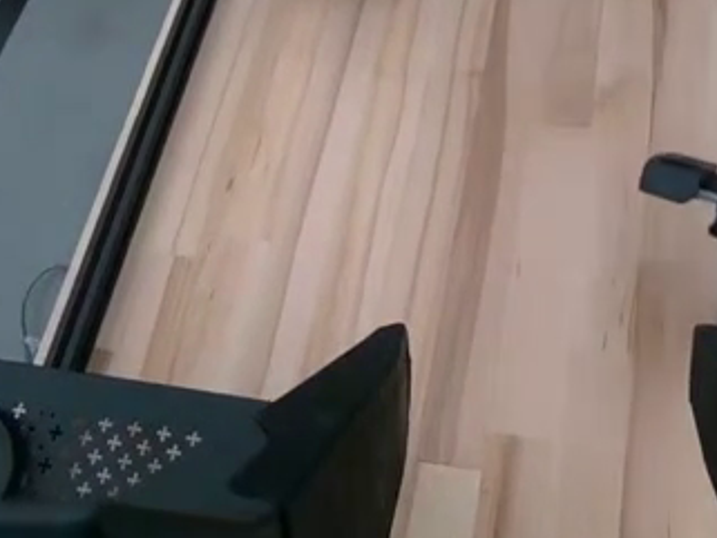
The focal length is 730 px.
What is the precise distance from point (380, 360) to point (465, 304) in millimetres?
434

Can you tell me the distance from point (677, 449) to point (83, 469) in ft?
1.149

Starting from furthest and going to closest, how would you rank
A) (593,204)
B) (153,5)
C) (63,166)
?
1. (153,5)
2. (63,166)
3. (593,204)

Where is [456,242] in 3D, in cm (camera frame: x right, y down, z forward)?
(7.4, -2.0, 53.8)

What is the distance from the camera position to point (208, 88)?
633mm

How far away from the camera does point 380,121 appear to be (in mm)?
589

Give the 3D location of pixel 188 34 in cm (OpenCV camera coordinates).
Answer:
(-14.4, -20.3, 65.1)

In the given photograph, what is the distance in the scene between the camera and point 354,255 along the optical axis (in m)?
0.552

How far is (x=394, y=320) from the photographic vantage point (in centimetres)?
52.7

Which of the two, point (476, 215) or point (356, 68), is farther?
point (356, 68)

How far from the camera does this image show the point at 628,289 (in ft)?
1.633

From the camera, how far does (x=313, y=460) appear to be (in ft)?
0.225

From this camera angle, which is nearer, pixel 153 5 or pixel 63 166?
pixel 63 166

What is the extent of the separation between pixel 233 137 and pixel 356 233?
13.8 centimetres

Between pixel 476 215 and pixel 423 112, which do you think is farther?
pixel 423 112

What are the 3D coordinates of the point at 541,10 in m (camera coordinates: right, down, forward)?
(0.156, -0.223, 0.596)

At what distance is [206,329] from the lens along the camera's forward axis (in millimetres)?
556

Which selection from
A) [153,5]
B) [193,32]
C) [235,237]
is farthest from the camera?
[153,5]

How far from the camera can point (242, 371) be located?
53.8 centimetres

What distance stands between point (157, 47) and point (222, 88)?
2.70 inches

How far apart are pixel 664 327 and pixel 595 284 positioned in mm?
57

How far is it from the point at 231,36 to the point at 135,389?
36.1 cm

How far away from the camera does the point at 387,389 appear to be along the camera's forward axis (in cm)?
9.0
